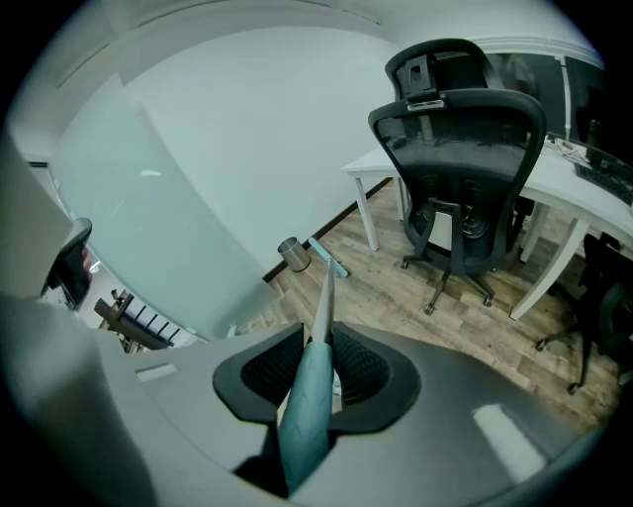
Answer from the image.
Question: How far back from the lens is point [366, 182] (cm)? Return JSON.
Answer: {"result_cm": 188.5}

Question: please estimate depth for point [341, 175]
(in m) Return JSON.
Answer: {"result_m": 1.625}

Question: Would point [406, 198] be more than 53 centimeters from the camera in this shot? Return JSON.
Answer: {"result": true}

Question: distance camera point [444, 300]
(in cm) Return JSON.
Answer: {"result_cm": 72.1}

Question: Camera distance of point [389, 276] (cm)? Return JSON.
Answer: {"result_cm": 102.4}

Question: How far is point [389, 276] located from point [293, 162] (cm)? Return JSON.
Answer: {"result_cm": 131.2}

